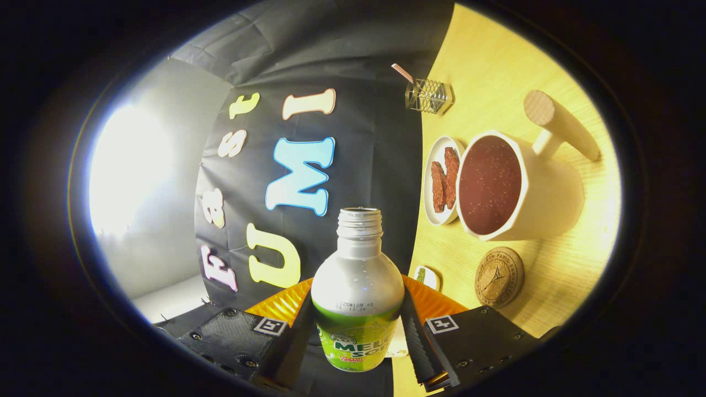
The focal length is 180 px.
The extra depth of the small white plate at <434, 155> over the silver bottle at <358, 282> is 12in.
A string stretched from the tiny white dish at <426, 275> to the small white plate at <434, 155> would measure 13in.
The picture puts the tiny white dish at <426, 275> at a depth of 13in.
